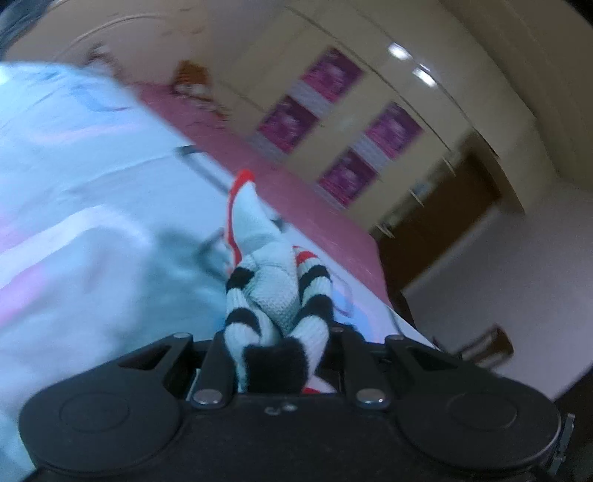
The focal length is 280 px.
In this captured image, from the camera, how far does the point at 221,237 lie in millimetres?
360

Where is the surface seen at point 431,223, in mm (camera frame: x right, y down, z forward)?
(1675, -354, 3013)

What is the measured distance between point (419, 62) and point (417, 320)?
9.208 feet

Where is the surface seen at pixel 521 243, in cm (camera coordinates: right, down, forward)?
(251.5, -10.7, 224.4)

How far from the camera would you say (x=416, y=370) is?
0.068 metres

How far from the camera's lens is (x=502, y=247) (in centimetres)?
246.7

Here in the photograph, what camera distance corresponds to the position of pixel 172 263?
26.6 centimetres

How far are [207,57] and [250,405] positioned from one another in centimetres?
216.4

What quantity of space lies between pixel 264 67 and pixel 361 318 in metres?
2.390

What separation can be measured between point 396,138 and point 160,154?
2.368 metres

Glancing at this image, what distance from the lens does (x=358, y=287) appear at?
1.910 ft

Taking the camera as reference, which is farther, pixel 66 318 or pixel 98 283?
pixel 98 283

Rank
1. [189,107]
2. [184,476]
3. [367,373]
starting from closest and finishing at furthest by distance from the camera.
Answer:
[184,476] < [367,373] < [189,107]

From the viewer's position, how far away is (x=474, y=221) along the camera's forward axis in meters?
2.943

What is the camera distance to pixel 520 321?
179.7 centimetres

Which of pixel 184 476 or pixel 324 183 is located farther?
pixel 324 183

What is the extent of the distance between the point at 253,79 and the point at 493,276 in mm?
3101

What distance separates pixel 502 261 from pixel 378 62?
94.17 inches

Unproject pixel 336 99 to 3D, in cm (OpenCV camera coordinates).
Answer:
(39.5, -135.2, 214.5)

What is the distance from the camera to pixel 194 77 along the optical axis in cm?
149.0

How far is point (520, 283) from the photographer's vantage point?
6.628ft

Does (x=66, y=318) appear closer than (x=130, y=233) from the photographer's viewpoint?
Yes

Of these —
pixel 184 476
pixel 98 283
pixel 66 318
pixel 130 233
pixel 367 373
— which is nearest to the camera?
pixel 184 476
